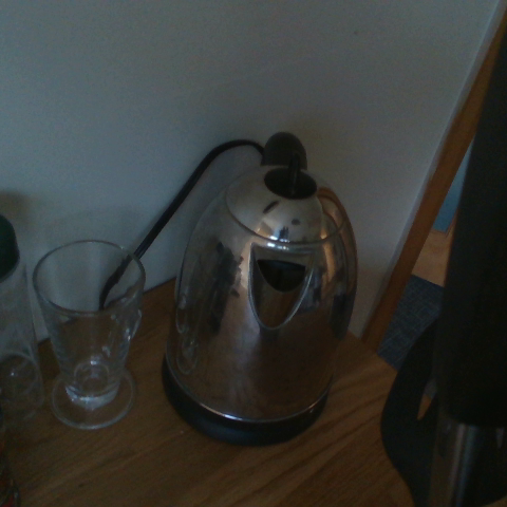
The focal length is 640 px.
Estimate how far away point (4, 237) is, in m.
0.378
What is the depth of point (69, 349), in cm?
44.3
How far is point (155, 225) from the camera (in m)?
0.539
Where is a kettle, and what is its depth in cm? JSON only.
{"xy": [266, 284], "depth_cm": 41.7}
